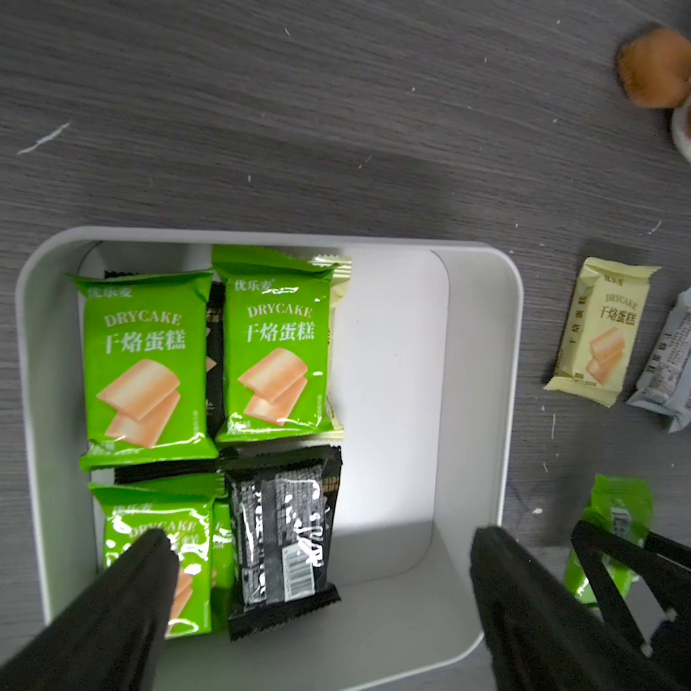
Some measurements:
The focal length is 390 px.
If something is placed just right of the pale yellow packet at (611, 286) in the picture, is it on the side of the pale yellow packet at (611, 286) that faces the green packet at (142, 312)?
(A) no
(B) yes
-> (A)
If the pale yellow packet at (611, 286) and the green packet at (142, 312) were packed in a box in reverse order from how the photo shows them, which side would the pale yellow packet at (611, 286) be on, right or left?
(A) right
(B) left
-> (B)
